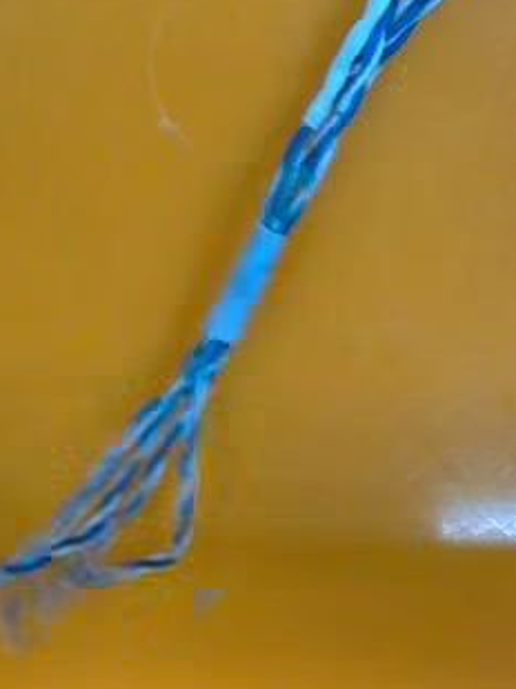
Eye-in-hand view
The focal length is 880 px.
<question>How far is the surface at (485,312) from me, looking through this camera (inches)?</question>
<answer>The surface at (485,312) sits about 5.8in away.</answer>
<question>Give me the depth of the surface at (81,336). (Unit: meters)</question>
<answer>Depth: 0.141m.</answer>
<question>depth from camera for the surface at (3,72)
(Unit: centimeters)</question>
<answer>Its depth is about 12.1cm.</answer>
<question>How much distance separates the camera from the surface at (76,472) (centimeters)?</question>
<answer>I'd estimate 15.3cm.</answer>
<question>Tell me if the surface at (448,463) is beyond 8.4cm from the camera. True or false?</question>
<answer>true</answer>
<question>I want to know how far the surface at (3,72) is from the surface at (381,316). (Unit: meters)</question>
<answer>The distance is about 0.070m.</answer>
